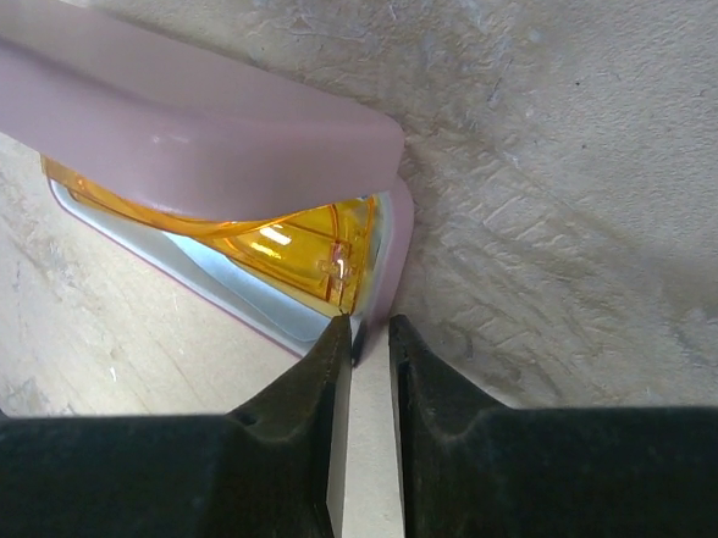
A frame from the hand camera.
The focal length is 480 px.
Q1. Which has the larger depth value, the sunglasses at pixel [285, 248] or the pink case at pixel [186, 133]?
A1. the sunglasses

Q2. Does the point at [290, 42] appear closer to the camera than the point at [117, 395] in this picture?
A2. yes

Q3. Depth to the point at [399, 76], please. Use inches. Roughly is fine.
A3. approximately 5 in

Q4. distance camera the point at [335, 243]
Use inches. Roughly is fine.
A4. approximately 6 in

Q5. I want to know how far the point at [460, 101] is from the camera. Use inches. Roughly is fine.
A5. approximately 5 in

Q6. Please tell me the depth of the point at [568, 271] as seen from the camera. Use inches. Roughly is fine.
A6. approximately 5 in

